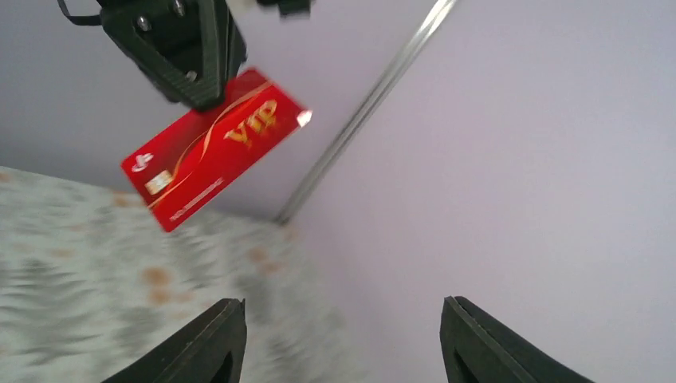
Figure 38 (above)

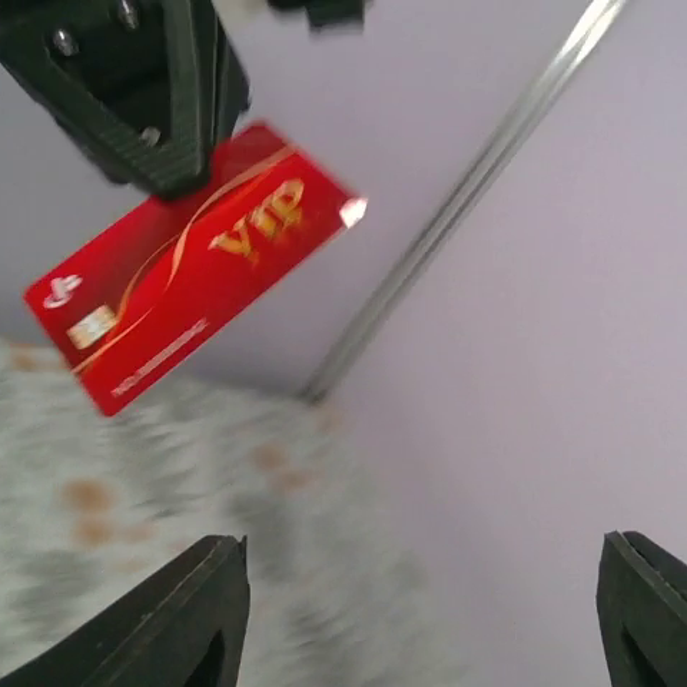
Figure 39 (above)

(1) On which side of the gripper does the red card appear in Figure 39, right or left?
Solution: left
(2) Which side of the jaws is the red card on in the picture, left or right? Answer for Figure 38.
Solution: left
